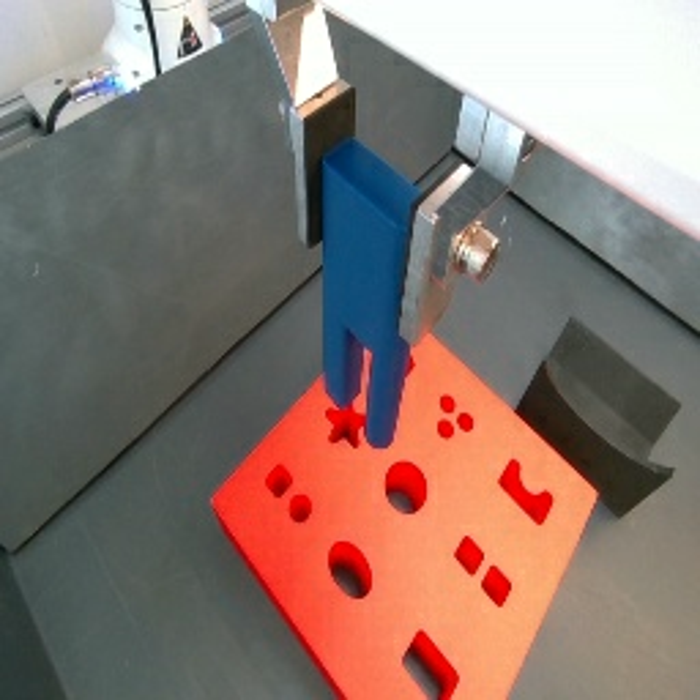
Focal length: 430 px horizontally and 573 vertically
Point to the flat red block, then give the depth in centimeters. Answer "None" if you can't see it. (x=414, y=537), 34 cm
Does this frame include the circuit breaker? no
